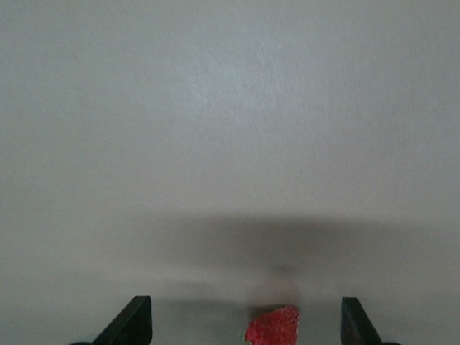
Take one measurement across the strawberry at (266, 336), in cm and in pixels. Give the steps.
Physical size ~ 3.1 cm
Edge pixels: (244, 334), (297, 339)
Apparent size = sqrt((297 - 244)**2 + (339 - 334)**2) = 53 px
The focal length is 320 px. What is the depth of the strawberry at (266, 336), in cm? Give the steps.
Distance from the camera = focal length * physical size / apparent size = 320 * 3.1 / 53 = 18.7 cm
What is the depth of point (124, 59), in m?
0.186
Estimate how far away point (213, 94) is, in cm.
18.7
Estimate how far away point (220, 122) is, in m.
0.188
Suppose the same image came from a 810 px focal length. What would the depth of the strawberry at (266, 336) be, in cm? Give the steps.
Distance from the camera = focal length * physical size / apparent size = 810 * 3.1 / 53 = 47.4 cm
